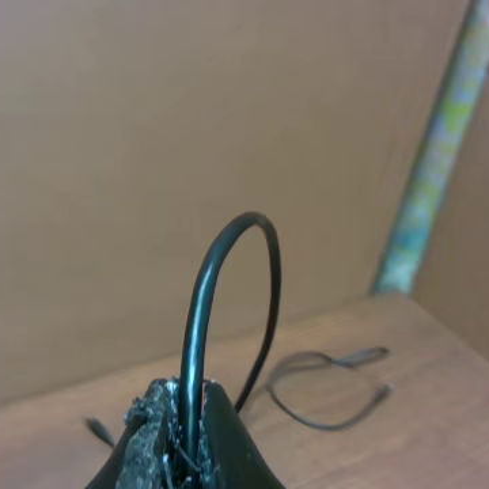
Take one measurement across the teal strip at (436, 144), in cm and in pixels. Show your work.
Physical size ≈ 5.3 cm
Edges: (424, 140), (456, 151)
Size in pixels = √((456 − 424)² + (151 − 140)²) = 34 px
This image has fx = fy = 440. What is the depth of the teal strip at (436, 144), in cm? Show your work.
Depth = focal length × physical size / size in pixels = 440 × 5.3 / 34 = 68.6 cm
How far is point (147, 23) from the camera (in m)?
0.45
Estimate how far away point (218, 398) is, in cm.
8.2
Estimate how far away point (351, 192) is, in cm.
68.7
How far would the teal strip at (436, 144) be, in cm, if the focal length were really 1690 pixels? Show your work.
Depth = focal length × physical size / size in pixels = 1690 × 5.3 / 34 = 263.4 cm
